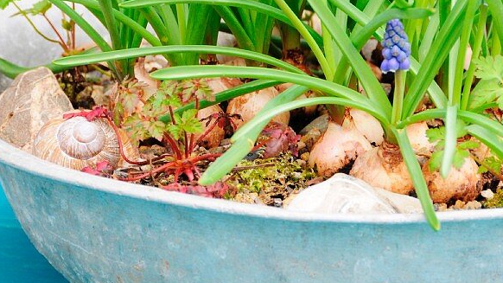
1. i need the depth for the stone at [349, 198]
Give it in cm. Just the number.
57.5
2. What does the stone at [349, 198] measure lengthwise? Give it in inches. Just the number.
1.7
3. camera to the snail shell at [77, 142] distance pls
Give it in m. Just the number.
0.626
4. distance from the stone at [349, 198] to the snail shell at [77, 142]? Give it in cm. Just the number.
10.8
